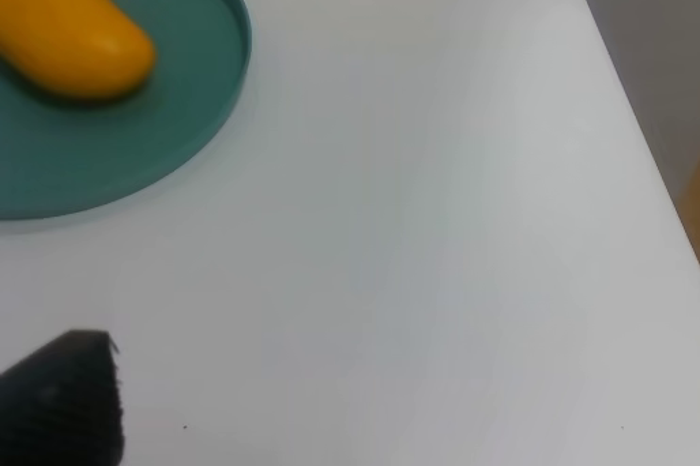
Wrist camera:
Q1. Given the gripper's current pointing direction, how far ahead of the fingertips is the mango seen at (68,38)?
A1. ~35.6 centimeters

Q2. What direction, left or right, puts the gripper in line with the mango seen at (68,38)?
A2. Left

